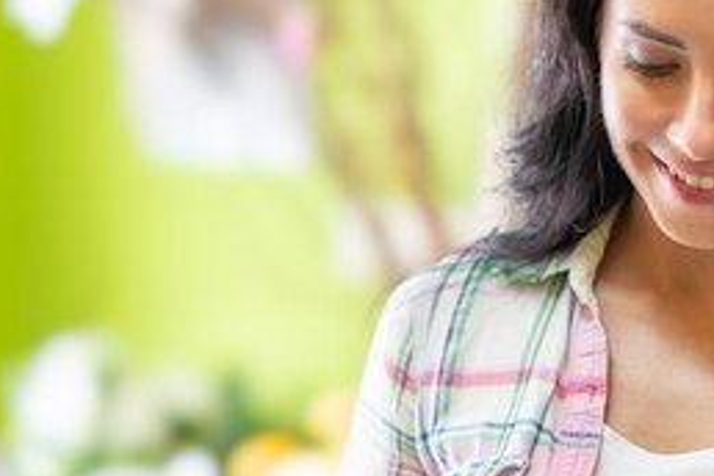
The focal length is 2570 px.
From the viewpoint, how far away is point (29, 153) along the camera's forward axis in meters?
4.85

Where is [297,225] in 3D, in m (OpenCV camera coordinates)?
(-0.10, -0.02, 4.42)

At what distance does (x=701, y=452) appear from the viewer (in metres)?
1.47

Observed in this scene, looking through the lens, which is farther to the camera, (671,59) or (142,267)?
(142,267)

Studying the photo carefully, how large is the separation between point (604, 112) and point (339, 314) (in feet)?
9.51

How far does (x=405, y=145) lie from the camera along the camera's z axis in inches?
162

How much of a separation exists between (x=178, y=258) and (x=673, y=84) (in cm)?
323

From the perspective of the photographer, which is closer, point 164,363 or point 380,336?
point 380,336

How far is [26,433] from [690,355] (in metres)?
3.09

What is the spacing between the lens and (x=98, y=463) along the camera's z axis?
438 centimetres

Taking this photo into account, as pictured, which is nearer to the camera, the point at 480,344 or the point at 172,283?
the point at 480,344

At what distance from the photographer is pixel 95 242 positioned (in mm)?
4772

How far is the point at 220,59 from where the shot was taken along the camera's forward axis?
4.37 m

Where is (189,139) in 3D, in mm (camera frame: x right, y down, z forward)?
(-294, -172, 4533)

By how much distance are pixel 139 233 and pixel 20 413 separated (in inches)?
16.0

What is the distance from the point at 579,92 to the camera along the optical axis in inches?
61.7

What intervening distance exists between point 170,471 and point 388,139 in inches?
26.2

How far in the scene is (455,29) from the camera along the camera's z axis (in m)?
4.14

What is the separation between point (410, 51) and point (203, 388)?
692 millimetres

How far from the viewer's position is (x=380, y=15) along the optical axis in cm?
417

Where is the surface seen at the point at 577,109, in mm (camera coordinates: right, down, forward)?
(135, -79, 1578)
